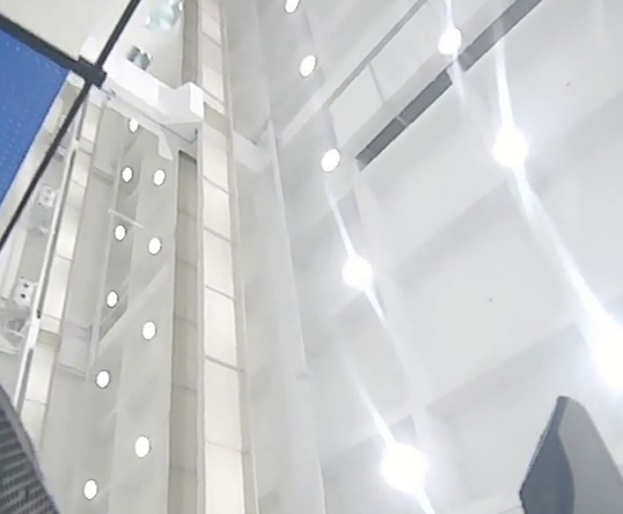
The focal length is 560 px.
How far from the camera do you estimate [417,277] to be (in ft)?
25.315

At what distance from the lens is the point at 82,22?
2242mm

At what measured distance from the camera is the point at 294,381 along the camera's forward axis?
8.354m

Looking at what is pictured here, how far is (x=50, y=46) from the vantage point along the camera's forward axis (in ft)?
7.462

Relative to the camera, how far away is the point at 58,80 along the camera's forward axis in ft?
7.761
